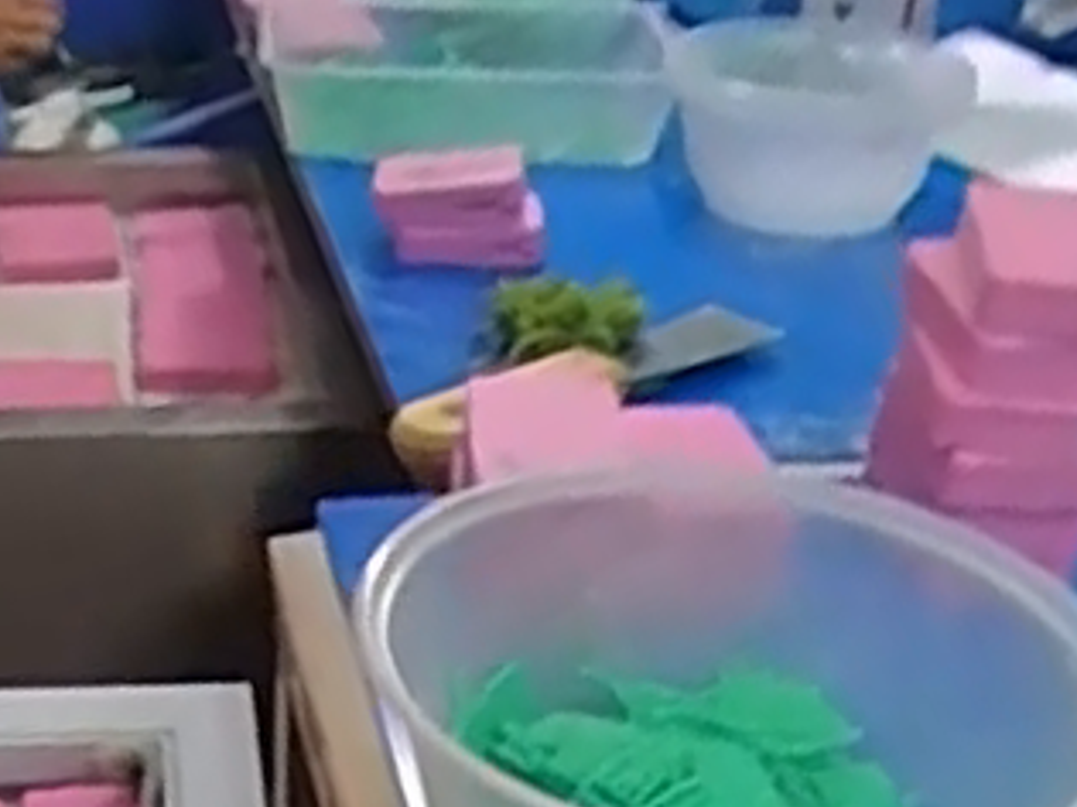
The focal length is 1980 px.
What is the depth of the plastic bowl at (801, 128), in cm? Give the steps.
Edges: (673, 94), (975, 94)
True size ≈ 14.6 cm
Size in the image = 975 − 673 = 302 px
Distance = focal length × true size / size in the image = 1980 × 14.6 / 302 = 95.7 cm
